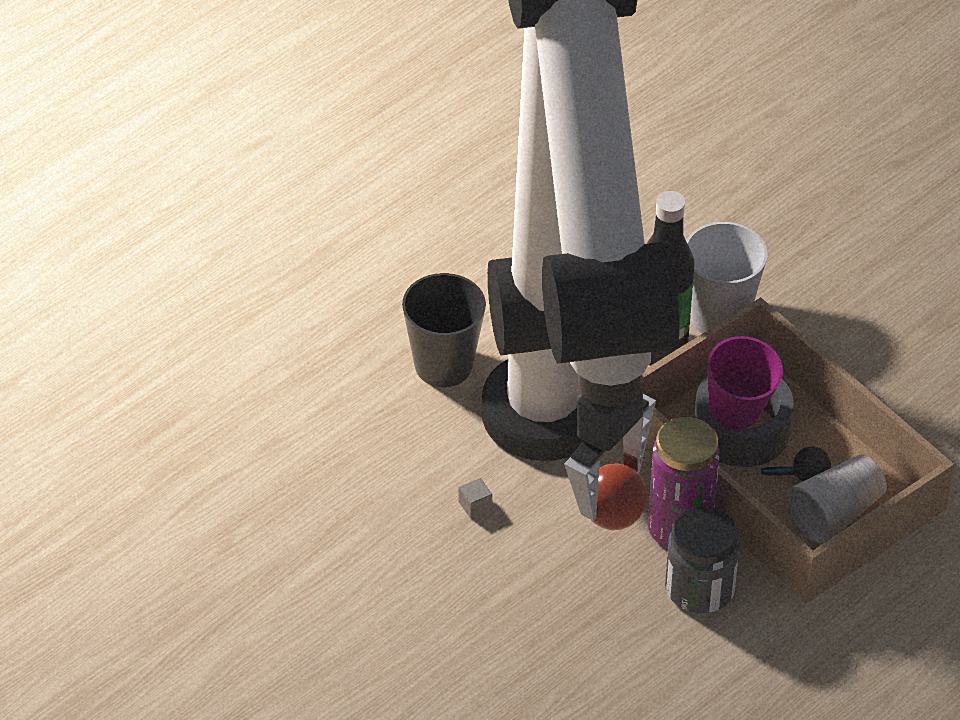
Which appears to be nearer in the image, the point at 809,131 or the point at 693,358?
the point at 693,358

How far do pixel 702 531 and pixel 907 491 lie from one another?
22.9cm

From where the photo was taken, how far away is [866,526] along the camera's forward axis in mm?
3954

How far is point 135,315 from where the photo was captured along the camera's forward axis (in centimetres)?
422.4

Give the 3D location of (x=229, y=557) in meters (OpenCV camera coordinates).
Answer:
(-0.261, 0.206, 4.003)

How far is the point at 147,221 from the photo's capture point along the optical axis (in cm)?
431.8

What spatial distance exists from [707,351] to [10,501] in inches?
29.93

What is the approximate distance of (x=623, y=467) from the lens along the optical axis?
3.719m

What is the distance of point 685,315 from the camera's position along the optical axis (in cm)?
413.5

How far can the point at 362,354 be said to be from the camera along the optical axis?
4.191m

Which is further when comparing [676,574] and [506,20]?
[506,20]

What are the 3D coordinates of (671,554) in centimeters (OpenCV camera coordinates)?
(19.5, 19.8, 391.8)

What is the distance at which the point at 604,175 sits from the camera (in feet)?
11.545

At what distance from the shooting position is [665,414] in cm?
413.5

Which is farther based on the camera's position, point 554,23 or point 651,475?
point 651,475

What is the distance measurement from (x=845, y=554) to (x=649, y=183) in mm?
599

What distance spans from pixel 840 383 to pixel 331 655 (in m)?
0.626
